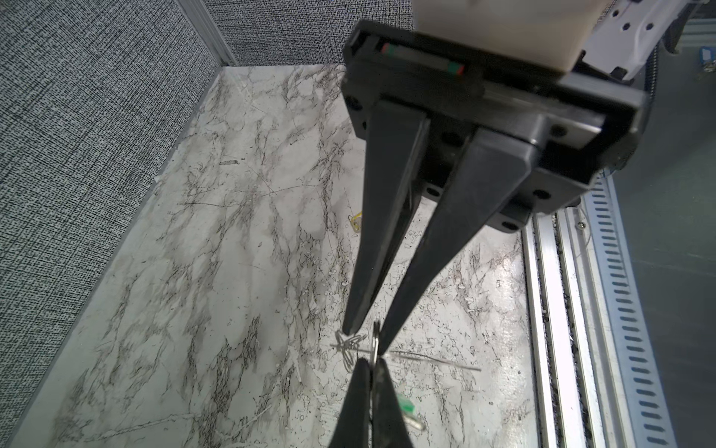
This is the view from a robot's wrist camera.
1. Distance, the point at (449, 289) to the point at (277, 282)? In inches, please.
Just about 10.5 in.
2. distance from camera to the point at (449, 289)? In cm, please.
That's 36.4 cm.
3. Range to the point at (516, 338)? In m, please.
Close to 0.328 m.
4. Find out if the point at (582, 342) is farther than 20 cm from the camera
yes
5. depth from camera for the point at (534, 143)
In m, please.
0.074 m, roughly.
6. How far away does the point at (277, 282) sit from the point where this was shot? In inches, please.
15.9 in or so.
